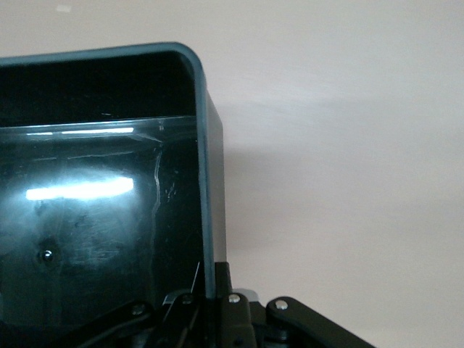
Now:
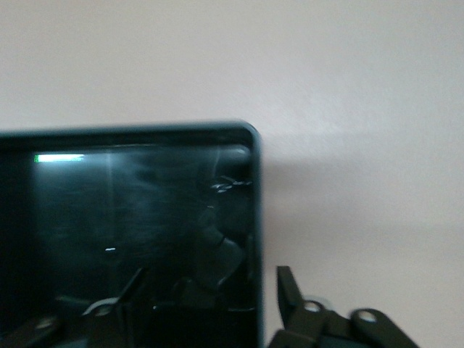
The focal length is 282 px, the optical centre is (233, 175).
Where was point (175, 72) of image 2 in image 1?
[337, 37]
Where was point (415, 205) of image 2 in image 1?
out of view
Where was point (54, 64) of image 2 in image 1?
[206, 27]
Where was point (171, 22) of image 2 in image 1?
out of view
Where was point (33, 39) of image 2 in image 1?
out of view
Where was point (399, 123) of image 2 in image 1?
out of view
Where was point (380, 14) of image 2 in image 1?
out of view
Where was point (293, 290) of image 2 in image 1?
on the gripper
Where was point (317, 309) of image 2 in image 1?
on the gripper
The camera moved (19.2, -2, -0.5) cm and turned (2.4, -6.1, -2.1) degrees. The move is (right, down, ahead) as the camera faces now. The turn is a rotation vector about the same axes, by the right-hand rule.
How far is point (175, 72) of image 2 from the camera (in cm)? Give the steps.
Same point in image 1: (337, 37)
Lens distortion: small
Corrected for the turn = (337, 37) rotated by (-2.4, 6.1, 2.1) degrees = (375, 50)
Parallax in x = 375 - 175 = 200 px
Pixels from centre = 375 - 233 = 142 px
Depth = (focal length * move right - pixels from centre * move ahead) / parallax = (282 * 19.2 - 142 * (-0.5)) / 200 = (5414.4 - (-71)) / 200 = 5485.4 / 200 = 27.4 cm
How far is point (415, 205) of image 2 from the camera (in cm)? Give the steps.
Same point in image 1: out of view, so can't triangulate
Depth by eye: about 25.9 cm
